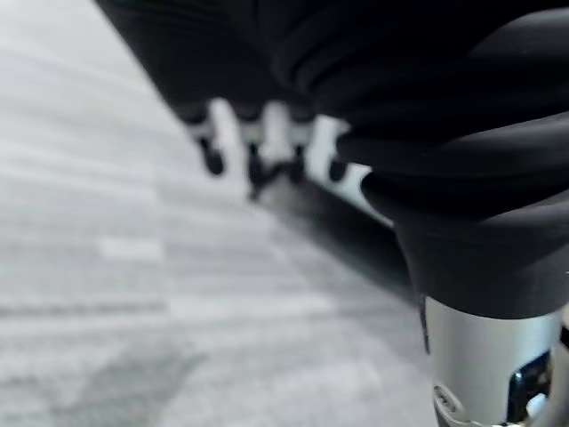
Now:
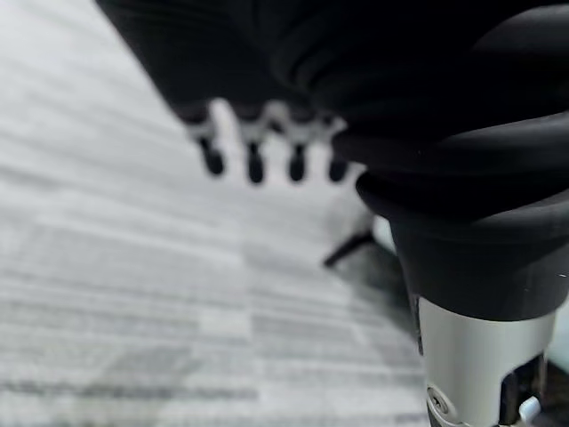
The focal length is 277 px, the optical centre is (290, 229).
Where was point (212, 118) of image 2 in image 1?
on the gripper
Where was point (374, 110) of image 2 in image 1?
on the gripper
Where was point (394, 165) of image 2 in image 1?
on the gripper
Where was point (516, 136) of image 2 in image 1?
on the gripper
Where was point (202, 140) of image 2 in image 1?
on the gripper
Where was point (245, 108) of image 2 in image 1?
on the gripper
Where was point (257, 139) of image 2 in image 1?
on the gripper
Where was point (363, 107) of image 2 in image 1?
on the gripper
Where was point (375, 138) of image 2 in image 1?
on the gripper
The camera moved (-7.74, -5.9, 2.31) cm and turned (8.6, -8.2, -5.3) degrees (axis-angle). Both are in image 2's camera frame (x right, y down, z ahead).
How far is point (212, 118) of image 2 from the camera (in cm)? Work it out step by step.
Same point in image 1: it moves with the camera, so can't triangulate
Depth by eye ≈ 13.4 cm
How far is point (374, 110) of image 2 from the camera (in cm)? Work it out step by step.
Same point in image 1: it moves with the camera, so can't triangulate
Depth by eye ≈ 6.9 cm
